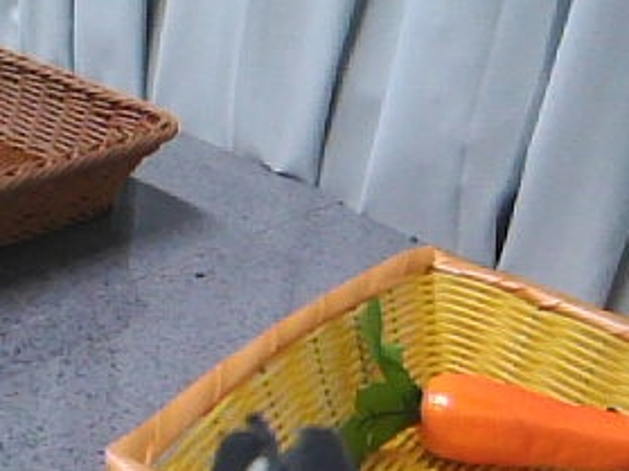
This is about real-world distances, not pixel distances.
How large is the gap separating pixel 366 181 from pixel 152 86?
226 millimetres

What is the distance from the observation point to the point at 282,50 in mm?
841

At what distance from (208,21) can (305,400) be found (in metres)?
0.45

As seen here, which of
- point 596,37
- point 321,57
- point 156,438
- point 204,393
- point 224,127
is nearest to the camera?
point 156,438

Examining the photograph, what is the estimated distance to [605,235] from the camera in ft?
2.40

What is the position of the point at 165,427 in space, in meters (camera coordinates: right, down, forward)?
(-0.056, 0.072, 0.414)

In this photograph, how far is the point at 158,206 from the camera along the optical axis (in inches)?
30.02

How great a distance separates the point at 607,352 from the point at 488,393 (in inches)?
3.26

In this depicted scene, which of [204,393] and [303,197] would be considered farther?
[303,197]

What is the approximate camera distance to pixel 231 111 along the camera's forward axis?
87.8cm

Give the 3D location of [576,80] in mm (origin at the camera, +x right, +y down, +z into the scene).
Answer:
(165, -98, 701)

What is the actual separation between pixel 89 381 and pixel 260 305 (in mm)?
139

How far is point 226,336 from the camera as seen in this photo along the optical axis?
61.5 cm

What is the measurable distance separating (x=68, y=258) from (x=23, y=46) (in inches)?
15.88

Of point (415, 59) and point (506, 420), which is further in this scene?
point (415, 59)

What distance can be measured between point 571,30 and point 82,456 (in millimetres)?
404

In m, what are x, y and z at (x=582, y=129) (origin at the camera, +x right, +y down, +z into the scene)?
(0.171, -0.068, 0.710)

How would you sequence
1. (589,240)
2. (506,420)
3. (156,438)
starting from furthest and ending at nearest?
1. (589,240)
2. (506,420)
3. (156,438)

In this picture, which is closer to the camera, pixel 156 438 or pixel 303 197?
pixel 156 438

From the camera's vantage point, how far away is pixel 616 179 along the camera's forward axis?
2.344ft

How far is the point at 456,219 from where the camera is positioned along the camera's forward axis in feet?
2.55

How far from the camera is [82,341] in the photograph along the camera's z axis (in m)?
0.58

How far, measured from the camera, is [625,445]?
20.31 inches
